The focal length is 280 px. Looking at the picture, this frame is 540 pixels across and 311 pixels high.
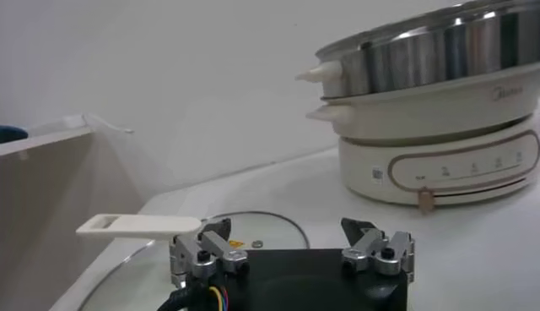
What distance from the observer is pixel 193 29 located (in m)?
0.671

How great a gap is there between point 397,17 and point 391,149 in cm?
52.3

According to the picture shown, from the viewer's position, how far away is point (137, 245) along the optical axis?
1.549 ft

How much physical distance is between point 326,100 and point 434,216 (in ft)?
0.689

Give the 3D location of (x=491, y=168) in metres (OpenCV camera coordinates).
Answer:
(0.242, 0.012, 0.304)

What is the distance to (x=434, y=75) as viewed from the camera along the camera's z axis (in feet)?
0.960

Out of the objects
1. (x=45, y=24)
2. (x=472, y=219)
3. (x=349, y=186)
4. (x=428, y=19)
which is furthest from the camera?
(x=45, y=24)

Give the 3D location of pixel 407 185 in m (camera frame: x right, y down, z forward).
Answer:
(0.165, 0.033, 0.338)

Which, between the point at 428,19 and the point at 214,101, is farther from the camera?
the point at 214,101

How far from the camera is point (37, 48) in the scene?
66.6 cm

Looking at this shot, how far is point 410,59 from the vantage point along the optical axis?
0.299 m

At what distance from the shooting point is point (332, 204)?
444mm

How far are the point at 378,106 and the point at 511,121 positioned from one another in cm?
14.5

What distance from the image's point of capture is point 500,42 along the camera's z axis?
0.278 m

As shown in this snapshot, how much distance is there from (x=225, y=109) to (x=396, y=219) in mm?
502

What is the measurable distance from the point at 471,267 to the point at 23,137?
0.756m

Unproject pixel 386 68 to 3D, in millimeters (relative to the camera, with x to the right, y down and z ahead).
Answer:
(130, -102, 315)

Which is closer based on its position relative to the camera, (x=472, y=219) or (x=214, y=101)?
(x=472, y=219)

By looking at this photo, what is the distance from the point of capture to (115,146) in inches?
28.61

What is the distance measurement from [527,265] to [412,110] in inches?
7.00

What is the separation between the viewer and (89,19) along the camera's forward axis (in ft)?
2.156

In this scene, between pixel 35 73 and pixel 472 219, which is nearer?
pixel 472 219

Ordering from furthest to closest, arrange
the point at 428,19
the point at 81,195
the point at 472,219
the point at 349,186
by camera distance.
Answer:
the point at 81,195, the point at 349,186, the point at 472,219, the point at 428,19
